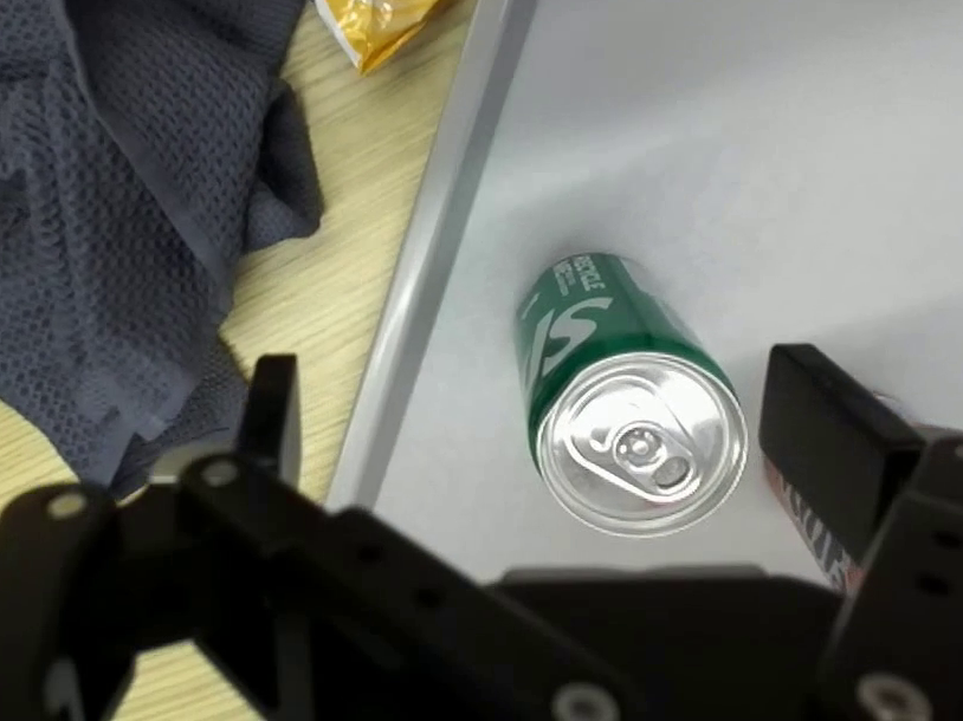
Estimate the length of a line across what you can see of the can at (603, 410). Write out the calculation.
Physical span ≈ 5.0 cm
Opposite edges: (535, 463), (696, 340)
Span in the image = √((696 - 535)² + (463 - 340)²) = 203 px
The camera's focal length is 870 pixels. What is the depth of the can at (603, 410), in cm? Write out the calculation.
Distance = focal length · physical span / span in the image = 870 · 5.0 / 203 = 21.4 cm
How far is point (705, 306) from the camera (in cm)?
32.3
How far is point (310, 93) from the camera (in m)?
0.32
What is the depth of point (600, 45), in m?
0.31
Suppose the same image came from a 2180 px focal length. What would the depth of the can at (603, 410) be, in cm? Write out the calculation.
Distance = focal length · physical span / span in the image = 2180 · 5.0 / 203 = 53.7 cm
